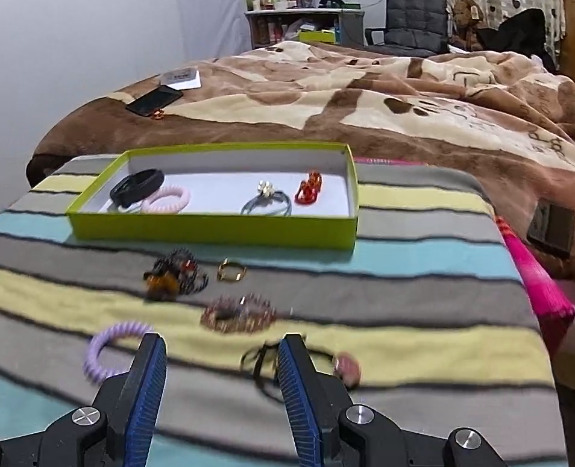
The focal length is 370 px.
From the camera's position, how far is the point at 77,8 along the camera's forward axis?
4.215ft

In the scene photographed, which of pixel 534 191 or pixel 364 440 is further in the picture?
pixel 534 191

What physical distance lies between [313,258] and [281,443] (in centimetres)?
15.8

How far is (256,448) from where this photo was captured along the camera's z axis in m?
0.171

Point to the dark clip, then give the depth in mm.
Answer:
(174, 275), 267 mm

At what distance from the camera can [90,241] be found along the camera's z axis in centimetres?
32.6

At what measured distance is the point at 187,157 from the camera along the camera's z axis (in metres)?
0.435

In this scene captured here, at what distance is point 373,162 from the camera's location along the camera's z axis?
17.67 inches

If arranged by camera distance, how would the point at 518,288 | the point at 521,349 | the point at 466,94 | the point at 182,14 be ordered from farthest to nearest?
the point at 182,14, the point at 466,94, the point at 518,288, the point at 521,349

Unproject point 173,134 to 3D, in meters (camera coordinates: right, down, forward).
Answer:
(-0.228, -0.207, 0.722)

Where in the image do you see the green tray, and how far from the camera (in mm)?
(216,228), 309 mm

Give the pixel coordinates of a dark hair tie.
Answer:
(260, 363)

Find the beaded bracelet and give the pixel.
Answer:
[239, 313]

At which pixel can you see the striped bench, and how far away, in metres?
[401,281], 0.276 metres

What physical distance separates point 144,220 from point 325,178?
0.202m

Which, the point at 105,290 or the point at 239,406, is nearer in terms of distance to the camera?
the point at 239,406

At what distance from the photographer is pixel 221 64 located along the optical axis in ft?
3.821

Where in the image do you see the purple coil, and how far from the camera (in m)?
(115, 349), 0.221 m

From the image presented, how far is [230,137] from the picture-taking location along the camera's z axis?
0.665 meters

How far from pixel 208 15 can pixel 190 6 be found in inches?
6.45

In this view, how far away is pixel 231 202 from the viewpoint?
374 millimetres

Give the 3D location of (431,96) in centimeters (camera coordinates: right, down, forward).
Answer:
(41.6, -38.0, 94.3)

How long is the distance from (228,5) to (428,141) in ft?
6.866
